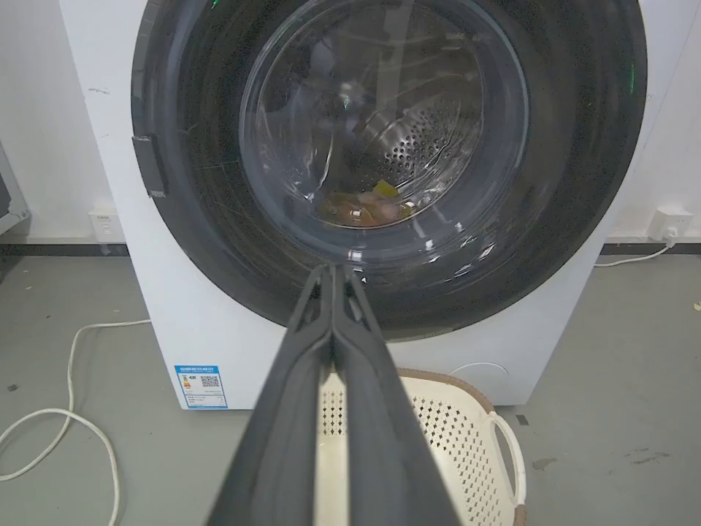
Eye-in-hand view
Of pixel [653, 419] and pixel [656, 90], the one in front from the camera's view is pixel [656, 90].
Relative to the camera, pixel [278, 47] sits at a depth of 34.3 centimetres.
The depth at pixel [613, 66] is 31.6 centimetres.
The distance from the camera to pixel [129, 73] is 32.9 centimetres.
